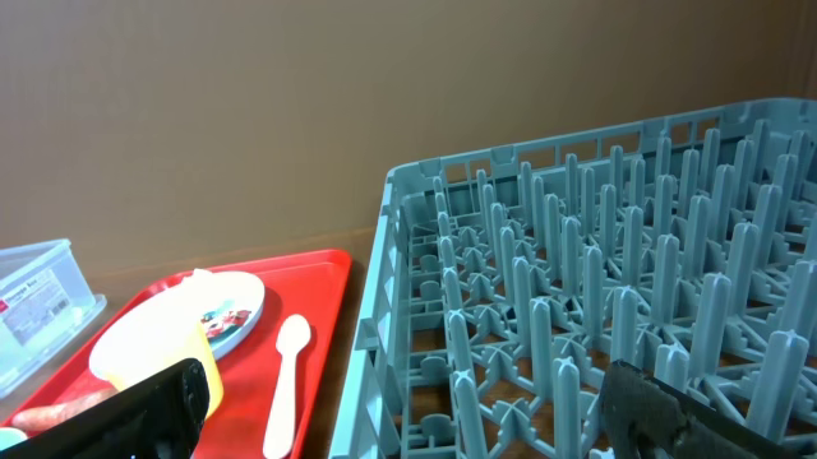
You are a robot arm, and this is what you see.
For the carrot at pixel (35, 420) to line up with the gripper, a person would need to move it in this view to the right.
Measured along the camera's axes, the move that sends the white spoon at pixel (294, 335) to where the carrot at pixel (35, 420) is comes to 215 mm to the left, 61 mm down and 51 mm back.
